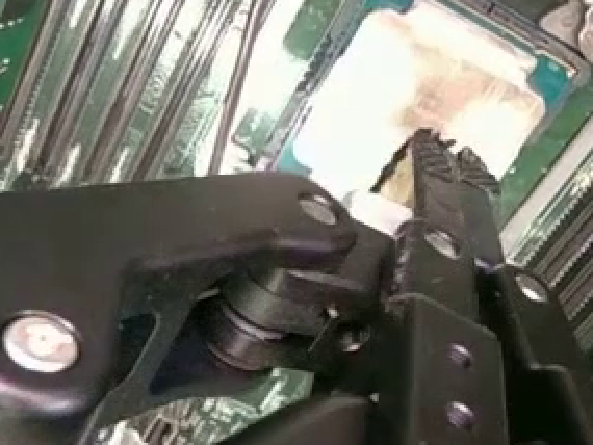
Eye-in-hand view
Distance of the spot at (63,277) from the lens? Tell me briefly.
Answer:
8 cm from the camera.
Depth check: which is nearer the camera, the spot at (207,107) or the spot at (269,240)? Tell me briefly.
Answer:
The spot at (269,240), it seems.
Between the spot at (171,348) and the spot at (546,123), which is further from where the shot was taken? Tell me briefly.
Answer:
The spot at (546,123) sits farther back.
